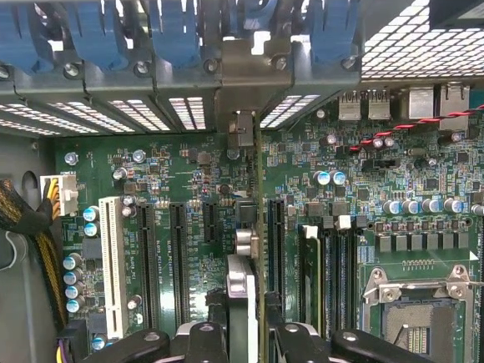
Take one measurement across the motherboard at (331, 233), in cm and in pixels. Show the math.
Real span ≈ 26.6 cm
Opposite edges: (73, 214), (481, 245)
Apparent span = √((481 − 73)² + (245 − 214)²) = 409 px
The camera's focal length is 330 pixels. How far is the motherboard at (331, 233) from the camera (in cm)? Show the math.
Depth = focal length × real span ÷ apparent span = 330 × 26.6 ÷ 409 = 21.5 cm
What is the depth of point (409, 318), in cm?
21.5
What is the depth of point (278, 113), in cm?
14.8
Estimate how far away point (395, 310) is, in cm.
21.4
